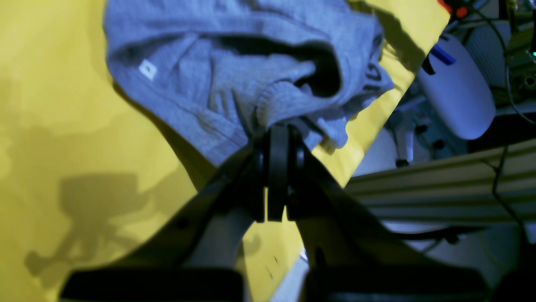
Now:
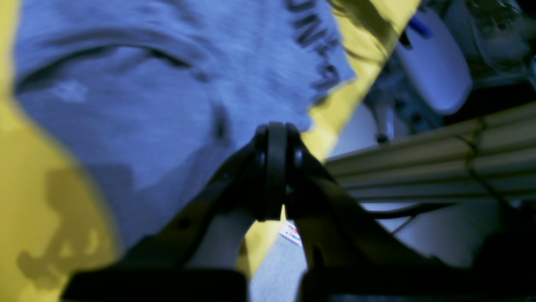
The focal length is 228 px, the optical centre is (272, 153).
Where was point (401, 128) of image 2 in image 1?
[422, 153]
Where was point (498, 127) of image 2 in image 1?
[521, 154]
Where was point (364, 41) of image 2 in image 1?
[391, 68]
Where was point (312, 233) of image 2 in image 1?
on the gripper
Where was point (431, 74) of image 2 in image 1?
[454, 100]
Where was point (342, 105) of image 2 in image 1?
[369, 126]
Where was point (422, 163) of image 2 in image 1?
[446, 185]
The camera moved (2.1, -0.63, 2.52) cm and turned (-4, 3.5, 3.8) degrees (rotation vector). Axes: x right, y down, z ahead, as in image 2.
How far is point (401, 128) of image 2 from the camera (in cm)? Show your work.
Same point in image 1: (422, 153)
Lens distortion: small
With the camera's turn undone = (422, 153) rotated by (4, -3.5, -3.8) degrees = (402, 128)
Disparity in x = 402 - 401 = 1 px, too small to triangulate
Depth by eye ~ 155.7 cm
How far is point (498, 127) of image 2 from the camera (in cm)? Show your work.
Same point in image 1: (521, 154)
Lens distortion: too large to triangulate
Depth by eye ~ 19.9 cm
